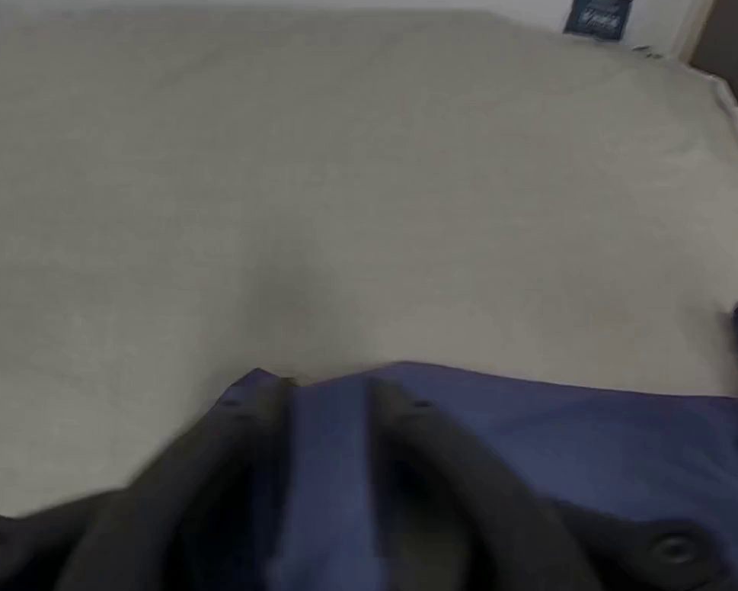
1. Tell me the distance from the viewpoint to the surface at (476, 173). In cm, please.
Roughly 39.9cm
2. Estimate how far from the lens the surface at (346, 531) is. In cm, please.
Roughly 19.6cm
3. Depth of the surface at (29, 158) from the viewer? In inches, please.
Roughly 12.3in
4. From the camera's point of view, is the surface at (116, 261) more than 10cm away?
Yes
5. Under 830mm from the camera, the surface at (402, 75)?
Yes
